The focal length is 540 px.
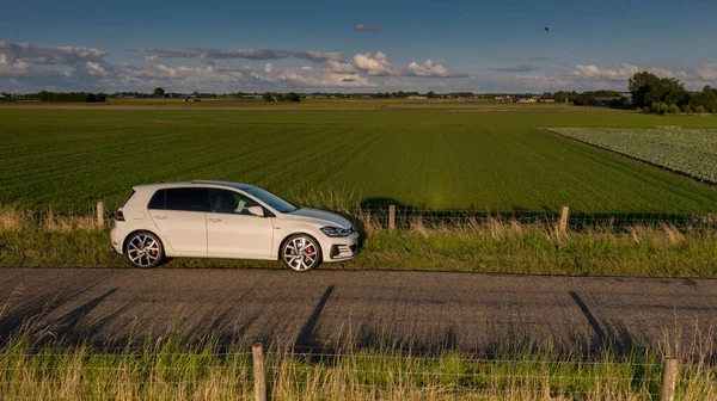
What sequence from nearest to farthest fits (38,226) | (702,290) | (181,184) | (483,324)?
1. (483,324)
2. (702,290)
3. (181,184)
4. (38,226)

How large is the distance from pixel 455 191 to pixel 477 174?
6282mm

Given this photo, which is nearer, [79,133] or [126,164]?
[126,164]

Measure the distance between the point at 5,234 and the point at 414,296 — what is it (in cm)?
948

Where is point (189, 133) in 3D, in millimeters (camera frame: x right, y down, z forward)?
(-19523, -7795, 61969)

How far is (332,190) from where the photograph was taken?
25078mm

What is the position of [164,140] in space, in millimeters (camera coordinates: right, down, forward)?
(-18847, -5857, 52094)

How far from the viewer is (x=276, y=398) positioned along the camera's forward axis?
4871 mm

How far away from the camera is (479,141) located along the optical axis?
54844mm

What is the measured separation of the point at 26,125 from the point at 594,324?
76.7 m

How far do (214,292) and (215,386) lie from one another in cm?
380

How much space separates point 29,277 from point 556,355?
8564 mm

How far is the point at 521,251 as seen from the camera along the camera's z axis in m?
10.8

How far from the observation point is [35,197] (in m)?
21.8

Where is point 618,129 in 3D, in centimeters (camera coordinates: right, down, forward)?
(3550, -971, 7331)

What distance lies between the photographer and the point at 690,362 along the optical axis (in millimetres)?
5801

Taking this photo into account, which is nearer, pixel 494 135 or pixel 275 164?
pixel 275 164

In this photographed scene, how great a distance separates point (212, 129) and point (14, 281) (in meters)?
61.8

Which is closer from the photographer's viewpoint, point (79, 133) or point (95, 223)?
point (95, 223)

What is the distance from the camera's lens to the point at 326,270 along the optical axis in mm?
9898

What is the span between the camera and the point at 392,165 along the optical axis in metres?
35.6

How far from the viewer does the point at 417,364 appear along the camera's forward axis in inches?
219

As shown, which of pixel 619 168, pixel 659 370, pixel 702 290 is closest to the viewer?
pixel 659 370
